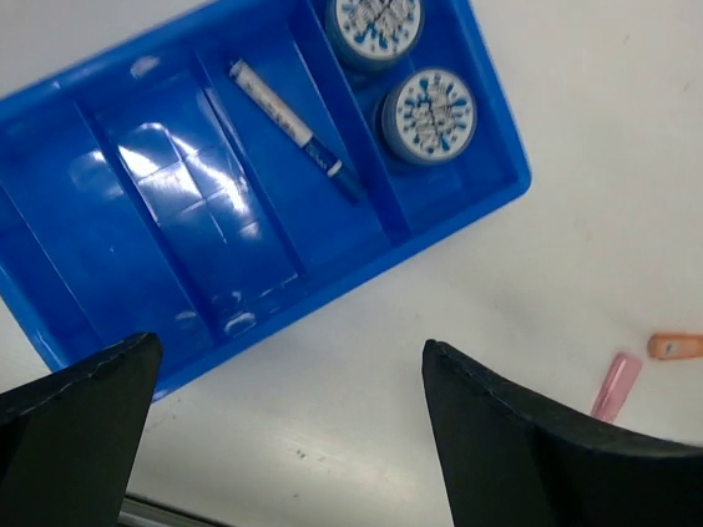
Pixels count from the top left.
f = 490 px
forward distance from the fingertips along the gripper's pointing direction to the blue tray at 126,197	20 cm
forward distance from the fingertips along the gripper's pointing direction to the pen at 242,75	27 cm
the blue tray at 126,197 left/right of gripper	left
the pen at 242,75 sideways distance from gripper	left: 4 cm
